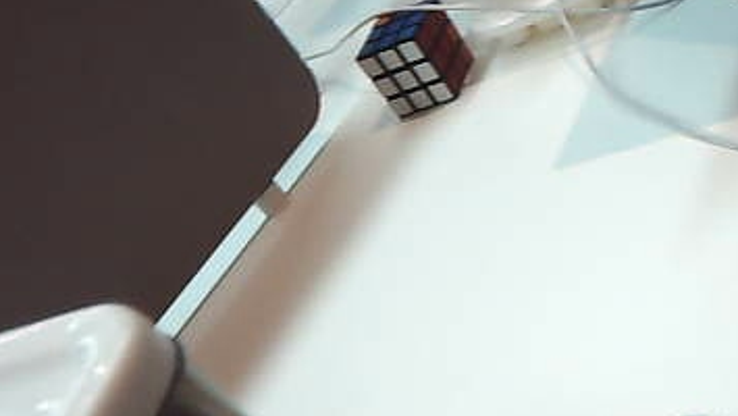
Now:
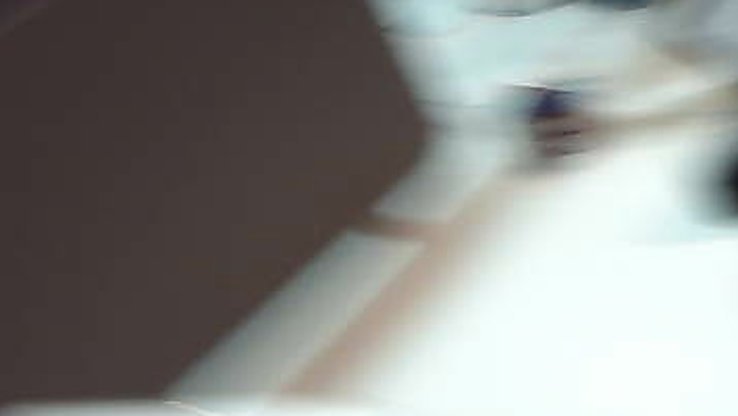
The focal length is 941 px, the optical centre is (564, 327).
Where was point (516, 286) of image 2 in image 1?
[409, 244]
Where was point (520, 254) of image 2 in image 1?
[410, 209]
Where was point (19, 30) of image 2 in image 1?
out of view
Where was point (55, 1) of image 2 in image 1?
out of view
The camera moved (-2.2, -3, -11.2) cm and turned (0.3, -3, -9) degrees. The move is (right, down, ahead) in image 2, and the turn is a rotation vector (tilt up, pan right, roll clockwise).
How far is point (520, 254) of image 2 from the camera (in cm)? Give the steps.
Match in image 1: (410, 209)
Lens distortion: small
Without the rotation = (410, 209) rotated by (-0.3, 3, 9) degrees = (480, 196)
Disparity in y = 196 - 254 = -58 px
Pixels from centre = 196 - 327 = -131 px
Depth = (focal length * move down - pixels from centre * move ahead) / disparity = (941 * (-3) - (-131) * (-11.2)) / (-58) = (-2823 - 1467.2) / (-58) = -4290.2 / (-58) = 74.0 cm
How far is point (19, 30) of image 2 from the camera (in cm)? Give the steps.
Match in image 1: out of view, so can't triangulate
Depth: about 58.7 cm
